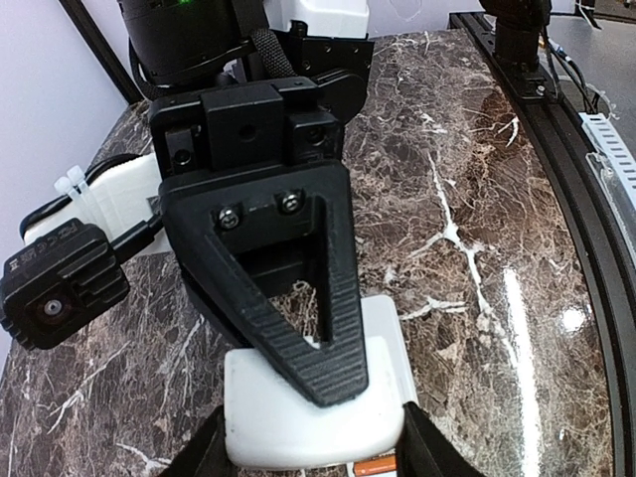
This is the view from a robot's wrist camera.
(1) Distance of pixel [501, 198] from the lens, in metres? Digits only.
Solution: 0.279
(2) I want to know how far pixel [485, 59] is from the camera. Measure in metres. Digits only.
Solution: 0.406
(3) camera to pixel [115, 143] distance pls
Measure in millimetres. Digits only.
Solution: 565
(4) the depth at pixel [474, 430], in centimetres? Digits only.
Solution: 18.8
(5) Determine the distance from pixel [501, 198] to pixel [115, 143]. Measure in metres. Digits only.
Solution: 0.636
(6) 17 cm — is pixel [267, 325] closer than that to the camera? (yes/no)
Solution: yes
